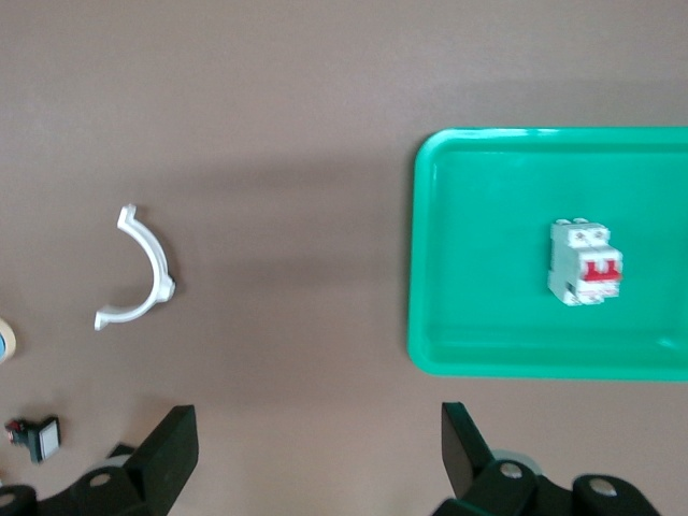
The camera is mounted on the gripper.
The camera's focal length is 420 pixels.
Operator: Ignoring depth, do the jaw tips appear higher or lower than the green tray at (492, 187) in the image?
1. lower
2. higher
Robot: 1
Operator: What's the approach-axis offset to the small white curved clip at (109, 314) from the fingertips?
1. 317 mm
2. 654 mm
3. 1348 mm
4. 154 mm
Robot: 1
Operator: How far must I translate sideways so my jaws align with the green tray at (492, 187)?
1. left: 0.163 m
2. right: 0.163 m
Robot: 2
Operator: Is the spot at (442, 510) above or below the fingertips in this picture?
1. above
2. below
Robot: 2
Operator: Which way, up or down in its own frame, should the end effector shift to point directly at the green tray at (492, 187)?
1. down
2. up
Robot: 2
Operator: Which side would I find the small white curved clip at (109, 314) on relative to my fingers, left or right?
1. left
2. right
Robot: 1
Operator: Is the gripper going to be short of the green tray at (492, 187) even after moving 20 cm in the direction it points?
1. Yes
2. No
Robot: 1
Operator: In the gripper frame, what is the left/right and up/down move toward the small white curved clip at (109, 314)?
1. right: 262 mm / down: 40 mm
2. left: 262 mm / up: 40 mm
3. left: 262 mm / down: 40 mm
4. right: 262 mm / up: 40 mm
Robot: 3
